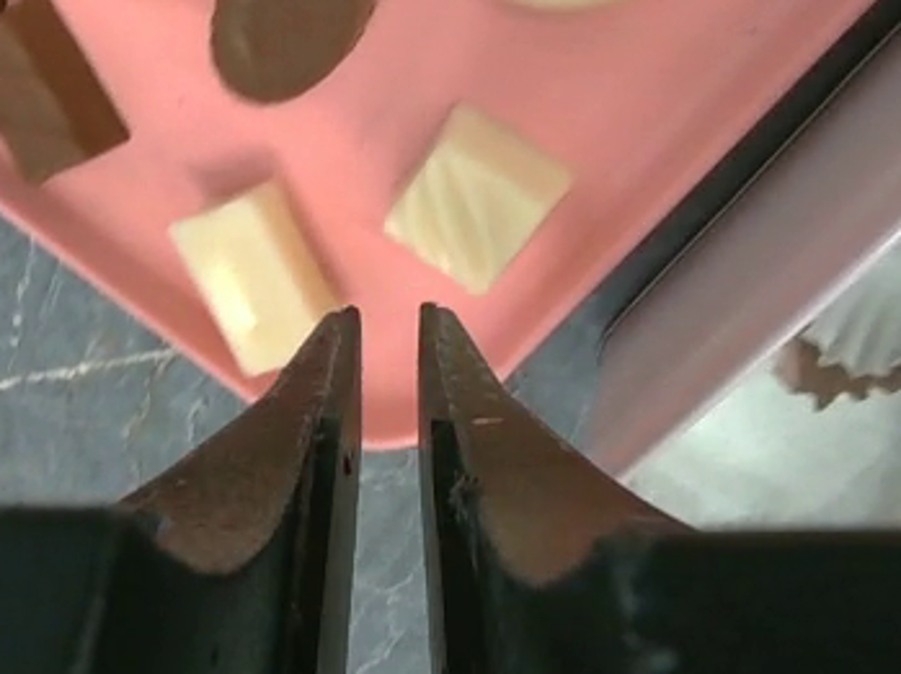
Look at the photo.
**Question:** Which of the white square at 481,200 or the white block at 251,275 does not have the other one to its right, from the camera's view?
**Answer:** the white square

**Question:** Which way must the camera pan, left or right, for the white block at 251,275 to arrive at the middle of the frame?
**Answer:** left

